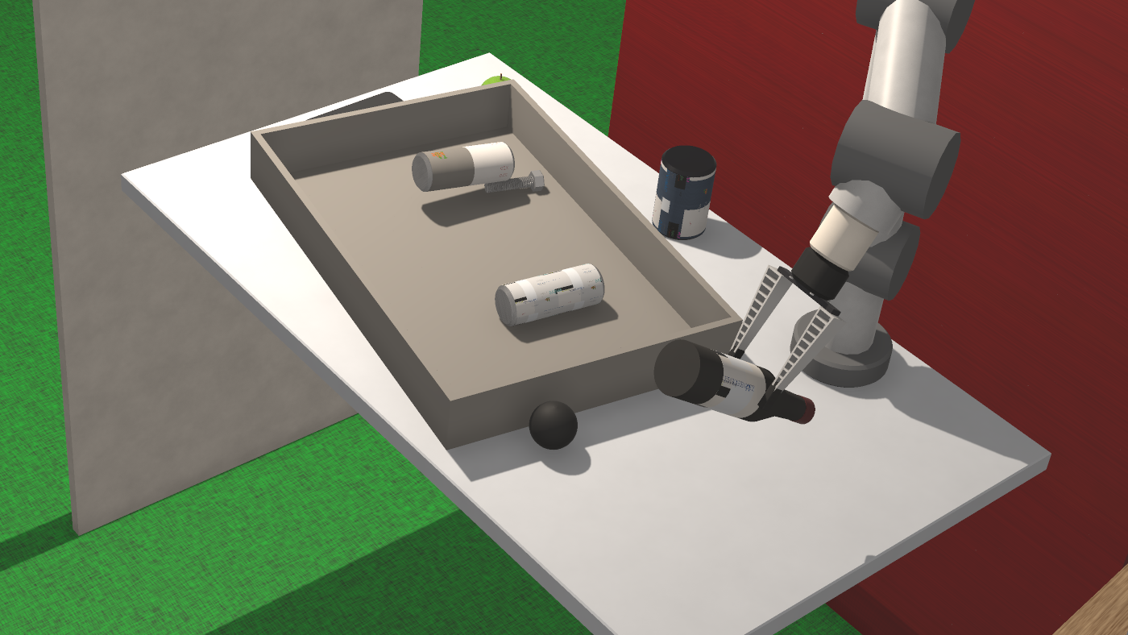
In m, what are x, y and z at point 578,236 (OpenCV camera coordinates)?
(0.020, -0.109, 2.604)

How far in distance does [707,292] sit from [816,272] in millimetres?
405

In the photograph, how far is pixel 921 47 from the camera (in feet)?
6.679

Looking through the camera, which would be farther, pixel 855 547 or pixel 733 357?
pixel 855 547

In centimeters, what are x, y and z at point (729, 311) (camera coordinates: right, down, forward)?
(20.4, -0.7, 238.4)

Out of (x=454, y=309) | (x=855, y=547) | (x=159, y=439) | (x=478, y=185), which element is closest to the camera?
(x=855, y=547)

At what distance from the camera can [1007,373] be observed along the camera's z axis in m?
2.764

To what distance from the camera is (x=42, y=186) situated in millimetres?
3995

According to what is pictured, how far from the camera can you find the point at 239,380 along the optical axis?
327.8cm

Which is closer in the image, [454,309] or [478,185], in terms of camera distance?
[454,309]

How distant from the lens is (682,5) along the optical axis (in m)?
3.034

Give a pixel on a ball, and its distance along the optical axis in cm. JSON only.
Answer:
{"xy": [553, 425], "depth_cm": 222.6}

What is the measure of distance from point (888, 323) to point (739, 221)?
32.3cm

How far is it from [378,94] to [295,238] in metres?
0.375

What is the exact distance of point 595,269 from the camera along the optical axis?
96.79 inches

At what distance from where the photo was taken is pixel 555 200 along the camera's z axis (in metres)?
2.667

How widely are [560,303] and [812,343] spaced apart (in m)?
0.494

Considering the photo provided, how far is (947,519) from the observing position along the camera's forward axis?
88.50 inches
